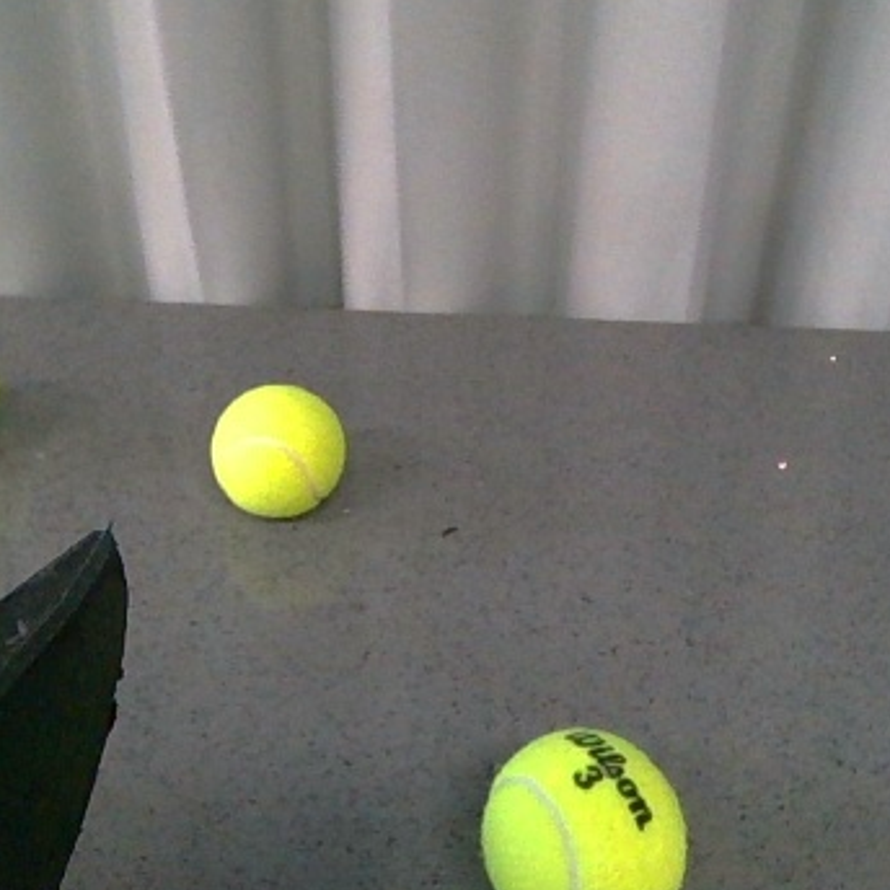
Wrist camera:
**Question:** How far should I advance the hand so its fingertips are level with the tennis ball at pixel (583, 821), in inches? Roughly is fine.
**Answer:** 5 in

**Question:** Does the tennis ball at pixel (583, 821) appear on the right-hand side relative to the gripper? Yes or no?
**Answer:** yes

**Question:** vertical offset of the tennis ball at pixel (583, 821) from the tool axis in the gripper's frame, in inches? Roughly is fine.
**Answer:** down by 9 in

